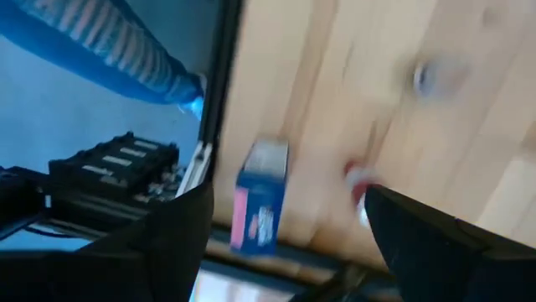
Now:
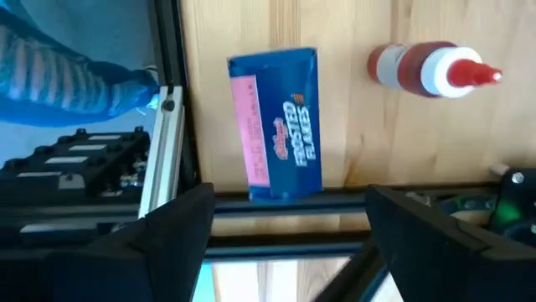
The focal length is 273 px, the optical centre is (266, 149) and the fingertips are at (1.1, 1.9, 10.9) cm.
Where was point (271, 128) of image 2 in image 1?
[250, 218]
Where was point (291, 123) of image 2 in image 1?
[261, 219]
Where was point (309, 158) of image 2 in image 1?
[266, 243]
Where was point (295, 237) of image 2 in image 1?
[263, 272]
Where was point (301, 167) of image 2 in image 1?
[260, 247]
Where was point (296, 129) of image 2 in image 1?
[263, 223]
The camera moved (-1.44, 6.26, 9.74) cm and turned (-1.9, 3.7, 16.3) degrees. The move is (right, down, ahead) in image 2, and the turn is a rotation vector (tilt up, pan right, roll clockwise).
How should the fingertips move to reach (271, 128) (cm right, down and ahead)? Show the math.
Match in image 1: (250, 218)
Lens distortion: small
Without the rotation = (250, 218) rotated by (1.9, -3.7, -16.3) degrees = (251, 213)
Shift in y = 213 - 128 = 85 px
Pixels from centre = 213 - 149 = 64 px
Depth = (focal length * move down - pixels from centre * move ahead) / shift = (273 * 6.26 - 64 * 9.74) / 85 = (1708.98 - 623.36) / 85 = 1085.62 / 85 = 12.8 cm
Right of the camera = (x - centre x) * depth / focal length = (271 - 266) * 12.8 / 273 = 0.2 cm
Down from the camera = (y - centre y) * depth / focal length = (128 - 149) * 12.8 / 273 = -1.0 cm
From the fingertips = (right, down, depth) - fingertips = (0.2, -1.0, 12.8) - (1.1, 1.9, 10.9) = (-0.9, -2.9, 1.9) cm
Would the fingertips close on that exact spot? no
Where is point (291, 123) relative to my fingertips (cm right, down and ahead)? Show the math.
Match in image 1: (261, 219)
Lens distortion: small
Without the rotation = (261, 219) rotated by (1.9, -3.7, -16.3) degrees = (262, 211)
Shift in y = 211 - 123 = 88 px
Pixels from centre = 211 - 149 = 62 px
Depth = (focal length * move down - pixels from centre * move ahead) / shift = (273 * 6.26 - 62 * 9.74) / 88 = (1708.98 - 603.88) / 88 = 1105.1 / 88 = 12.6 cm
Right of the camera = (x - centre x) * depth / focal length = (291 - 266) * 12.6 / 273 = 1.2 cm
Down from the camera = (y - centre y) * depth / focal length = (123 - 149) * 12.6 / 273 = -1.2 cm
From the fingertips = (right, down, depth) - fingertips = (1.2, -1.2, 12.6) - (1.1, 1.9, 10.9) = (0.1, -3.1, 1.7) cm
Would the fingertips close on that exact spot? no
